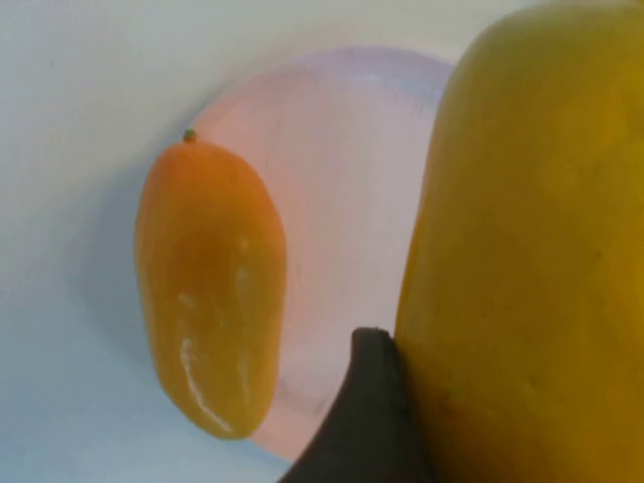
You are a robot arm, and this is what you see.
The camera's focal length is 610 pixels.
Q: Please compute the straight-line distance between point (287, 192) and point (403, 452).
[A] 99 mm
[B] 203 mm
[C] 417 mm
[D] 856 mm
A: [B]
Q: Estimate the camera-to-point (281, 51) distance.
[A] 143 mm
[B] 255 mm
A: [B]
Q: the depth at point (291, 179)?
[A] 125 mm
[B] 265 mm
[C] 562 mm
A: [B]
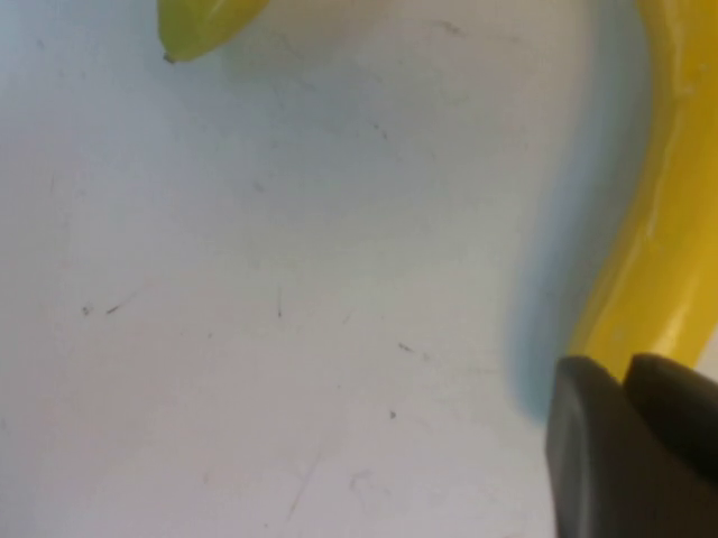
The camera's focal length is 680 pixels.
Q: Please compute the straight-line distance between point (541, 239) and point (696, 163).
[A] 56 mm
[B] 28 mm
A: [A]
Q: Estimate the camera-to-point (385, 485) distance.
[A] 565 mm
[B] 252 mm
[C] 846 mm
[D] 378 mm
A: [B]
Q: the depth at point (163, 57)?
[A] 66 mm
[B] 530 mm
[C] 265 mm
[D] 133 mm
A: [C]
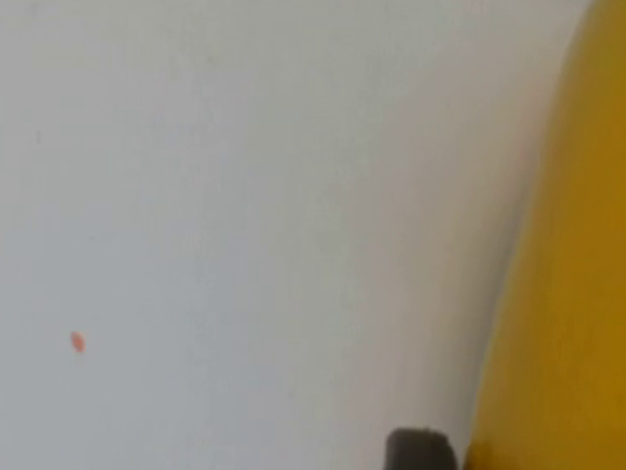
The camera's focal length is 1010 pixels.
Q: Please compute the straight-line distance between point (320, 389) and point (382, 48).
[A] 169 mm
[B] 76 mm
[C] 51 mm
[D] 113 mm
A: [C]
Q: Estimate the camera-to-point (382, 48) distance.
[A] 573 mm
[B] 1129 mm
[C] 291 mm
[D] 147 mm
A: [D]
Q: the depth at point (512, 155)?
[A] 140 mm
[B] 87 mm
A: [A]
